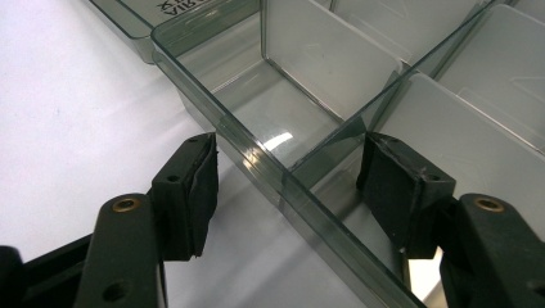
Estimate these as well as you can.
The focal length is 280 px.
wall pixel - (x=257, y=159)
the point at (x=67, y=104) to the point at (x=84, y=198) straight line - 0.049 meters.
